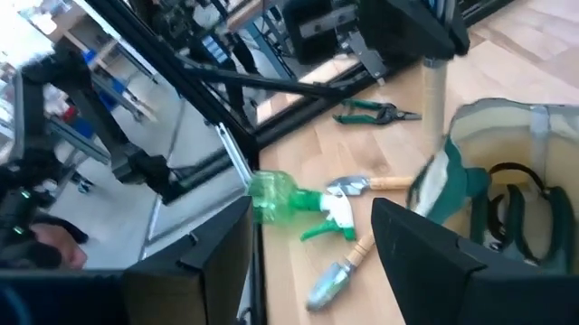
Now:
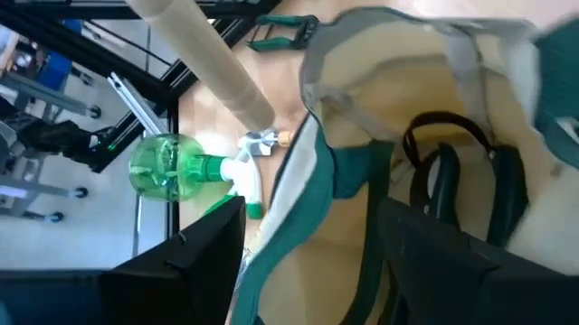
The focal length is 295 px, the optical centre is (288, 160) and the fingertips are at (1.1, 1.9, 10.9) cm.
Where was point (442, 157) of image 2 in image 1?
[511, 194]
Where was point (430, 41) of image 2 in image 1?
[522, 118]
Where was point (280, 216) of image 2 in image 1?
[430, 202]
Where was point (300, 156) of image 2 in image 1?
[435, 174]
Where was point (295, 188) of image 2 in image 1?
[434, 190]
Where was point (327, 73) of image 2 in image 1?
[453, 131]
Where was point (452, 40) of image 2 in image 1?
[537, 118]
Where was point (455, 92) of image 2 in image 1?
[526, 151]
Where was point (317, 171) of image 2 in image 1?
[450, 181]
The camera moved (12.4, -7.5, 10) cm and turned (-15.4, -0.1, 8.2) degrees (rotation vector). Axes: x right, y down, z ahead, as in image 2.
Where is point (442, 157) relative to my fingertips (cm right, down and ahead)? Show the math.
Same point in image 1: (511, 194)
Lens distortion: small
With the camera's turn undone = (511, 194) rotated by (15.4, 0.1, -8.2) degrees = (513, 81)
Shift in y = 81 - 157 = -76 px
Pixels from centre = 81 - 160 = -79 px
Depth = (focal length × move down - pixels from centre × move ahead) / shift = (295 × (-7.5) - (-79) × 10) / (-76) = (-2212.5 - (-790)) / (-76) = -1422.5 / (-76) = 18.7 cm
Right of the camera = (x - centre x) × depth / focal length = (442 - 288) × 18.7 / 295 = 9.8 cm
Down from the camera = (y - centre y) × depth / focal length = (157 - 160) × 18.7 / 295 = -0.2 cm
Offset = (right, down, depth) - fingertips = (9.8, -0.2, 18.7) - (1.1, 1.9, 10.9) = (8.7, -2.1, 7.8) cm
Would closing now pinch that exact spot? no
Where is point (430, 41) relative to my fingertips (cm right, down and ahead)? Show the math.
Same point in image 1: (522, 118)
Lens distortion: small
With the camera's turn undone = (522, 118) rotated by (15.4, 0.1, -8.2) degrees = (530, -6)
Shift in x = 530 - 430 = 100 px
Pixels from centre = 530 - 288 = 242 px
Depth = (focal length × move right - pixels from centre × move ahead) / shift = (295 × 12.4 - 242 × 10) / 100 = (3658 - 2420) / 100 = 1238 / 100 = 12.4 cm
Right of the camera = (x - centre x) × depth / focal length = (430 - 288) × 12.4 / 295 = 6.0 cm
Down from the camera = (y - centre y) × depth / focal length = (41 - 160) × 12.4 / 295 = -5.0 cm
Offset = (right, down, depth) - fingertips = (6.0, -5.0, 12.4) - (1.1, 1.9, 10.9) = (4.9, -6.9, 1.5) cm
Would closing now pinch that exact spot? no
